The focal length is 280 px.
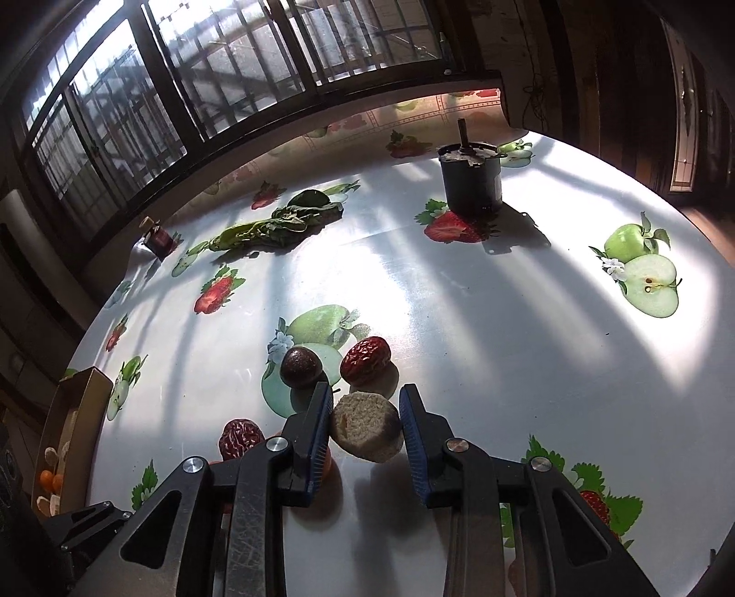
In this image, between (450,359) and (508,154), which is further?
(508,154)

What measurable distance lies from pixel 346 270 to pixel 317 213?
115 millimetres

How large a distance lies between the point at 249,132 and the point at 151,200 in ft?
2.03

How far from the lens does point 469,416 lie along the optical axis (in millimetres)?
129

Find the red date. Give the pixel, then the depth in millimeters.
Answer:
(365, 360), 152 millimeters

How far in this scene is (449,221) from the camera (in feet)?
0.80

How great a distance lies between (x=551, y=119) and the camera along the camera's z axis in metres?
0.79

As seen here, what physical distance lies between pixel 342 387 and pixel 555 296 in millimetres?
151

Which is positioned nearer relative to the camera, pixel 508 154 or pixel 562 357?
pixel 562 357

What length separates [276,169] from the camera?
470 mm

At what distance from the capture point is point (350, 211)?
31.5 centimetres

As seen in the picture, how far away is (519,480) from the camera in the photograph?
64 millimetres

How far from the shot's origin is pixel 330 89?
0.88 m

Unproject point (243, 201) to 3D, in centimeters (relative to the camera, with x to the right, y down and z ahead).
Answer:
(-24.1, -23.3, 49.7)

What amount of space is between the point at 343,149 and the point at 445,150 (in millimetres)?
273

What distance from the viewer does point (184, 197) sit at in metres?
1.06

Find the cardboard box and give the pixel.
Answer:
(78, 413)

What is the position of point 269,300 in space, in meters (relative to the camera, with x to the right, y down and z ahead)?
(-0.084, -0.015, 0.245)

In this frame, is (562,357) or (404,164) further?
(404,164)
